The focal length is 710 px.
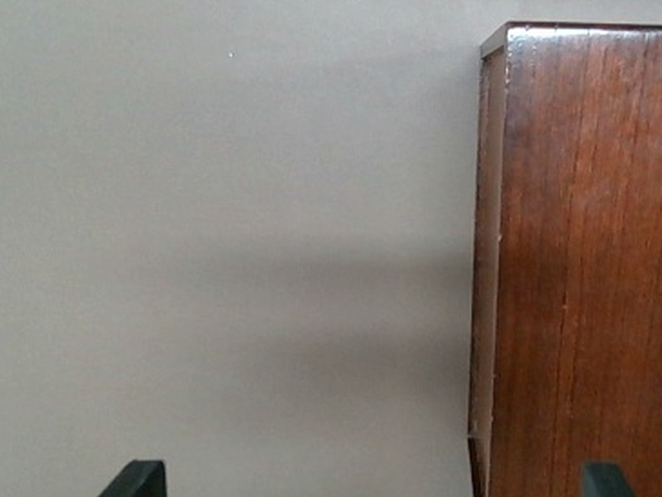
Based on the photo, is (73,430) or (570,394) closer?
(570,394)

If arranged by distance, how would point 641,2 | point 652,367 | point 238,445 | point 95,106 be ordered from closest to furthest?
point 652,367, point 641,2, point 95,106, point 238,445

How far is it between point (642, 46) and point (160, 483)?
306 mm

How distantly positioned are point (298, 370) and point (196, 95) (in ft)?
0.81

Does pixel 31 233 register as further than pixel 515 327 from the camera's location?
Yes

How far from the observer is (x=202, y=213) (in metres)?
0.60

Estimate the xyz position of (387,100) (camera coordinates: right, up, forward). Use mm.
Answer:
(46, 120, 564)

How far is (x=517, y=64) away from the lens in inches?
13.71

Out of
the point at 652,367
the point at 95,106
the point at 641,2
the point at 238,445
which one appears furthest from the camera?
the point at 238,445

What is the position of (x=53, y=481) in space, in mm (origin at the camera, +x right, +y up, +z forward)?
(-247, -209, 678)

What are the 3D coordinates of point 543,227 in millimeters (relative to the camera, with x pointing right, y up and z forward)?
(113, 11, 365)

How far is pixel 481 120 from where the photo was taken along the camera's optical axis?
54.6 centimetres

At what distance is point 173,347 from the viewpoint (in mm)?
635

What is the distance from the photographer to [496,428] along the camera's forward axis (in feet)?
1.29

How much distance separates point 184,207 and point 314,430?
225mm

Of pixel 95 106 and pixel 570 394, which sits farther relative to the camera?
pixel 95 106

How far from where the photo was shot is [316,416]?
0.63 metres

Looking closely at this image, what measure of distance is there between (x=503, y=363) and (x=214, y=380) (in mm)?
323

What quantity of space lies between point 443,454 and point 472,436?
1.99 inches

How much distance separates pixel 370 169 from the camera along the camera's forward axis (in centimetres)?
57.9

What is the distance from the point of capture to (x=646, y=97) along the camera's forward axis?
1.124 ft

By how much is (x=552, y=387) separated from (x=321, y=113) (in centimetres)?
29.7

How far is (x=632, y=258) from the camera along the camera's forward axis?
1.186ft
